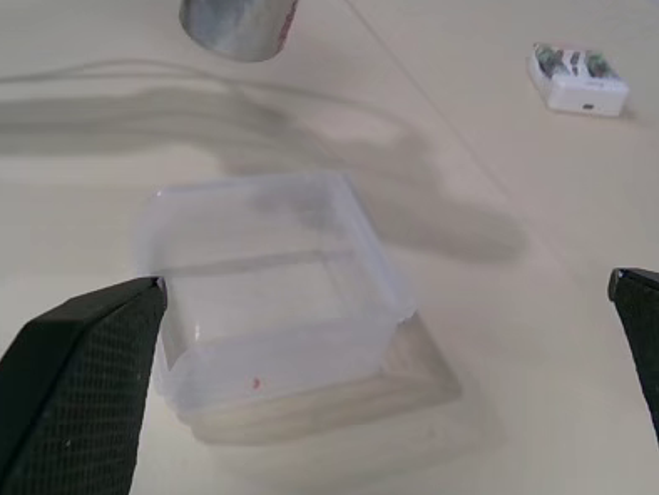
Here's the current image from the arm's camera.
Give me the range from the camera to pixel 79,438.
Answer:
2.8 inches
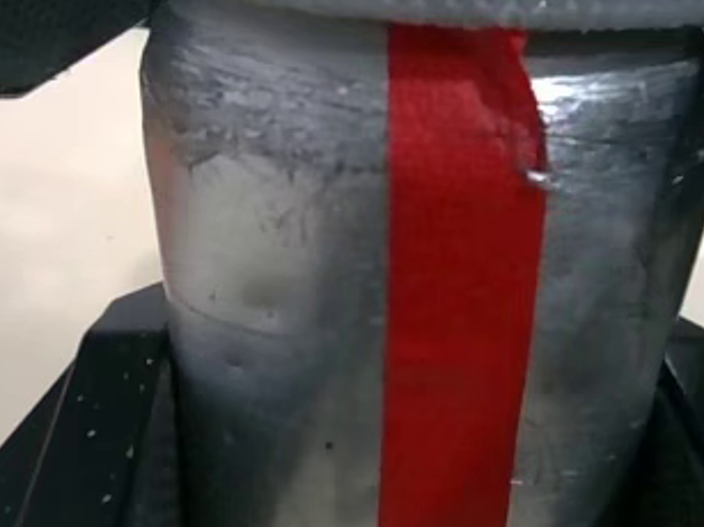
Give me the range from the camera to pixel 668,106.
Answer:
2.4 inches
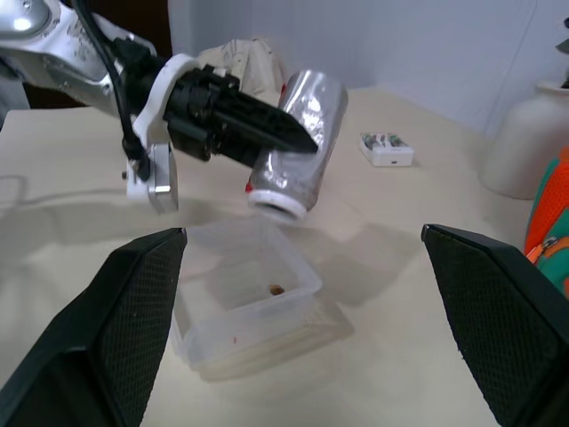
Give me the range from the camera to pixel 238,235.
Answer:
13.2 inches
